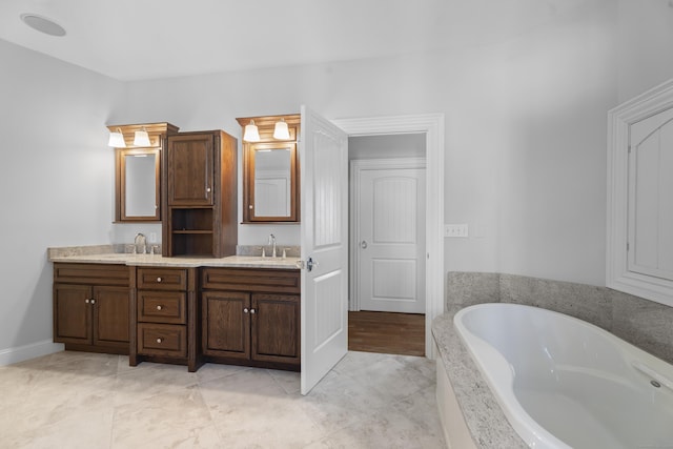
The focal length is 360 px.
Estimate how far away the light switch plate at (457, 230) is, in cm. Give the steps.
Endpoints: (443, 230), (468, 230)
Real size ≈ 20.5 cm
Size in pixels = 468 − 443 = 25 px
Depth = focal length × real size ÷ size in pixels = 360 × 20.5 ÷ 25 = 295.2 cm
